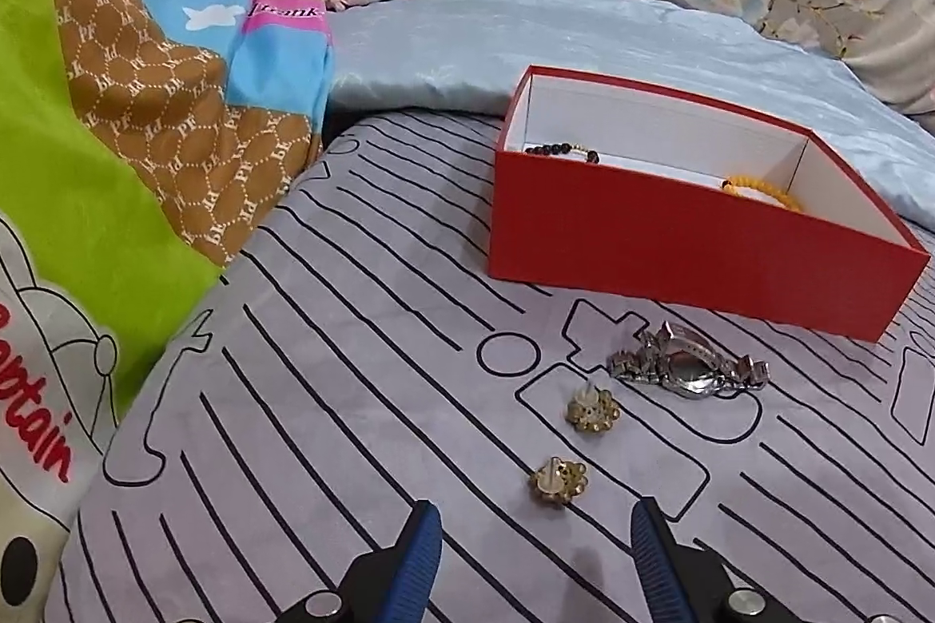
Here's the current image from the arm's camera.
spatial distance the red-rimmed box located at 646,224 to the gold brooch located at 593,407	8.3 centimeters
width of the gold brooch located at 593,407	1.9 centimeters
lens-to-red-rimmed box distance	20.0 centimeters
